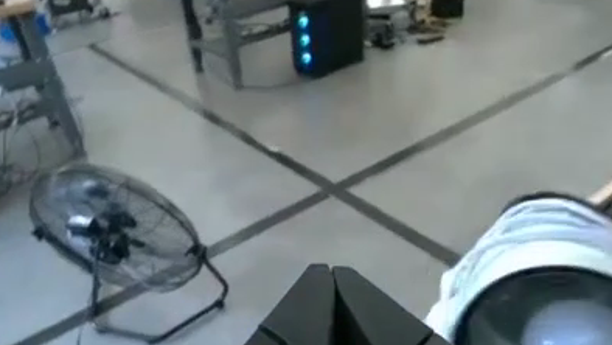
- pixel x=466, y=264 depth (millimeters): 306
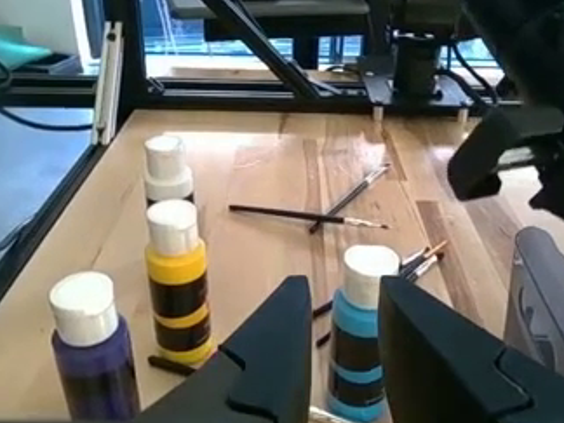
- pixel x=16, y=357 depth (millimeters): 351
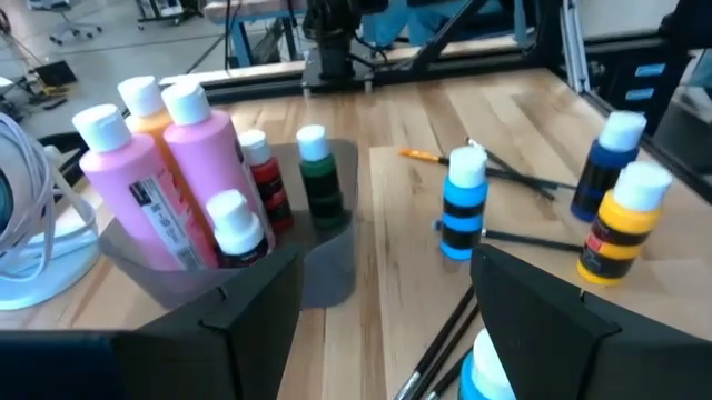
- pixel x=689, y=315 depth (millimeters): 253
